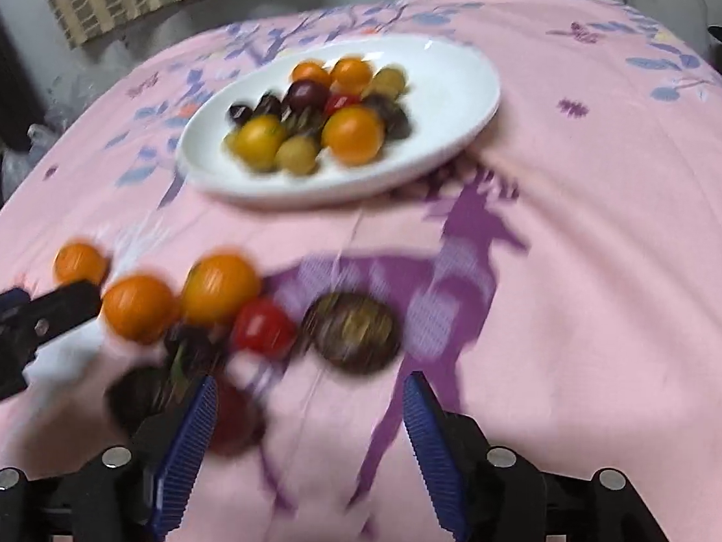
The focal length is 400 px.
Which fits the blank to make this true, farther from or closer to: 'the red tomato @ [263, 330] is ___ the camera than the dark round fruit @ [307, 92]'? Answer: Closer to.
Starting a slow upward pan at the bottom of the picture, which would a viewer see before the other: the dark round fruit @ [307, 92] or the red tomato @ [263, 330]? Answer: The red tomato.
